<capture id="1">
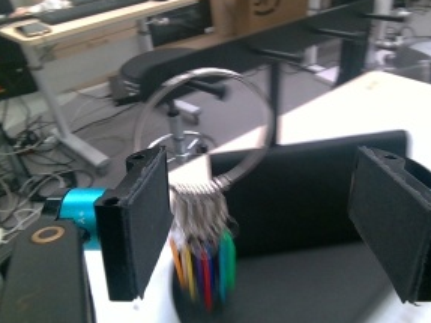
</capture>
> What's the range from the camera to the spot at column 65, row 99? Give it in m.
The spot at column 65, row 99 sits about 2.18 m away.
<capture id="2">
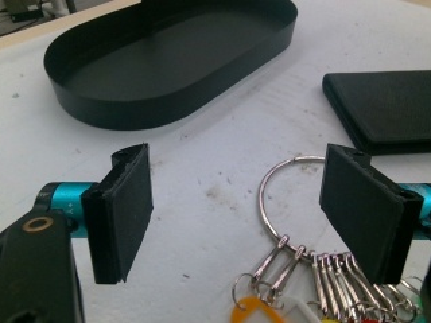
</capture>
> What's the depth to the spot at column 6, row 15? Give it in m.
Roughly 1.72 m from the viewpoint.
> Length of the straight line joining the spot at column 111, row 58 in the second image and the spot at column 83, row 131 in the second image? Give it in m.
~0.11 m
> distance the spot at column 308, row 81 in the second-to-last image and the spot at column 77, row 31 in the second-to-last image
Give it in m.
About 1.38 m.
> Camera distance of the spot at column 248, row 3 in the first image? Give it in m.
Around 2.22 m.
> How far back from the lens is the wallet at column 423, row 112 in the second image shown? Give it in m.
Depth: 0.24 m.
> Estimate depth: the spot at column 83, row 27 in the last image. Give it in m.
0.28 m, roughly.
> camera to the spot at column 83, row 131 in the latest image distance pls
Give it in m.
Close to 0.23 m.
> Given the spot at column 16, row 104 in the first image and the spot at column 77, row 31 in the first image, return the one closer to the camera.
The spot at column 77, row 31 in the first image is closest.
